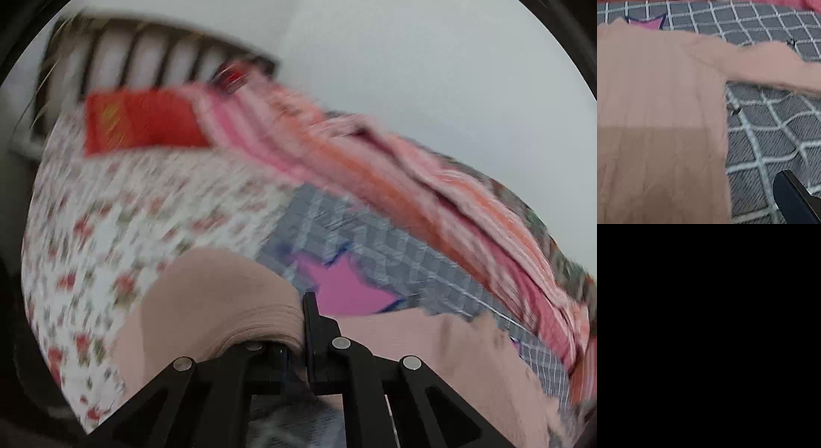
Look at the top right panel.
Q: Distance of the grey checked blanket at [802, 120] from the lens (mm)? Return JSON.
A: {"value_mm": 209}
Q: the depth at pixel [621, 91] (mm)? Return JSON.
A: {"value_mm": 222}
Q: How do the sweater at [613, 120] and pixel [756, 50] compare, which is closer to the camera? Return JSON.
A: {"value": "sweater at [613, 120]"}
Q: What distance is pixel [699, 99] from the camera at (mm)? Return JSON.
A: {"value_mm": 218}
Q: Has pixel [607, 82] got more than 100 millimeters of space between it and the camera? Return JSON.
A: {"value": true}
Q: What distance is pixel [675, 103] from the camera at (mm)? Return JSON.
A: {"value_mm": 212}
